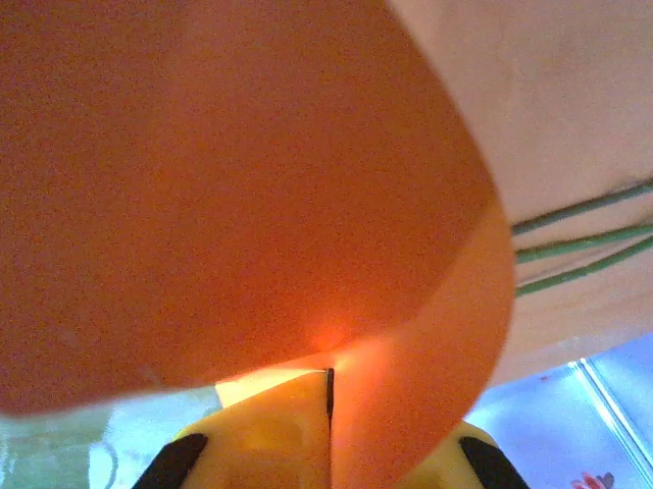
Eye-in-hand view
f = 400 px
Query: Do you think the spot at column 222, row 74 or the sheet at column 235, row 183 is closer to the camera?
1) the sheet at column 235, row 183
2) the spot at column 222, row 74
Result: 2) the spot at column 222, row 74
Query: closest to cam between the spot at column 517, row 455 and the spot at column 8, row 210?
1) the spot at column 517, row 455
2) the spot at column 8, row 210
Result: 2) the spot at column 8, row 210
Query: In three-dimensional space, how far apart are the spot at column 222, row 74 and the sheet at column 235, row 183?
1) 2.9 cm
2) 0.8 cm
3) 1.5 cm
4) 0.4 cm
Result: 1) 2.9 cm
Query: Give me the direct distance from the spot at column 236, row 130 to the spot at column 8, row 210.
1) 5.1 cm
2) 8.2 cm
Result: 1) 5.1 cm
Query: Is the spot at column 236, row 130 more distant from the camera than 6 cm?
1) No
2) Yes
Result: 2) Yes
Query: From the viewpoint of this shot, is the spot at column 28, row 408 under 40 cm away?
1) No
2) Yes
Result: 2) Yes
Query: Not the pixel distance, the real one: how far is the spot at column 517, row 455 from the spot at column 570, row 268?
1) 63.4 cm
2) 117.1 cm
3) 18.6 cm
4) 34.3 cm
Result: 1) 63.4 cm
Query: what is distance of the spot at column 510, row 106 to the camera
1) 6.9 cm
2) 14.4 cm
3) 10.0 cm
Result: 3) 10.0 cm
